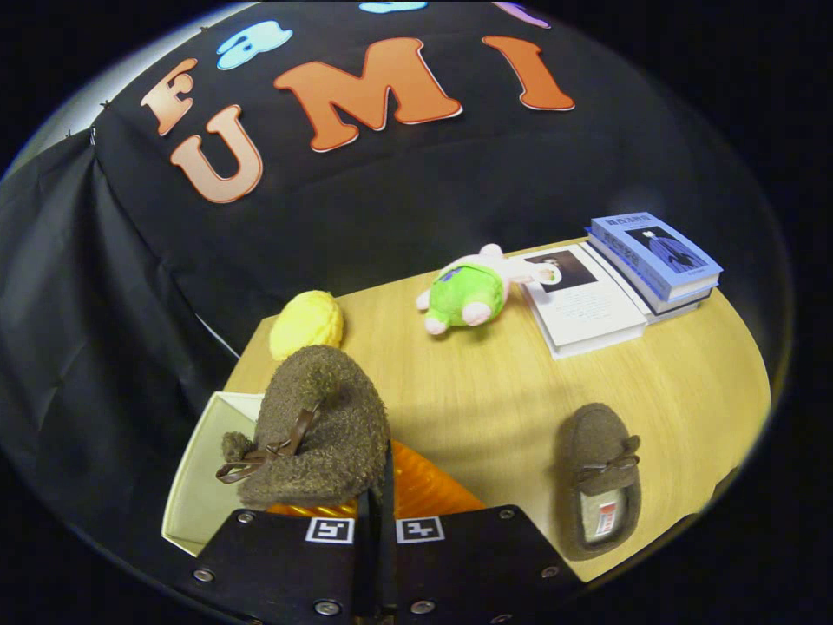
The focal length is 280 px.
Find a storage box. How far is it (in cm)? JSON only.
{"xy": [195, 486], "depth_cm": 21.0}
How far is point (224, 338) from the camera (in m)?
1.050
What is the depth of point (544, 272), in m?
0.353
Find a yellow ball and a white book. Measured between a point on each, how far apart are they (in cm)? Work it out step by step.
Yellow ball: pixel (306, 323), depth ≈ 50.8 cm
White book: pixel (581, 299), depth ≈ 36.1 cm
Difference in the image plane ≈ 45.0 cm
Depth difference = 50.8 - 36.1 = 14.7 cm
Distance = √(difference in the image plane² + depth difference²) = √(45.0² + 14.7²) = 47.3 cm
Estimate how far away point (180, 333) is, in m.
0.811
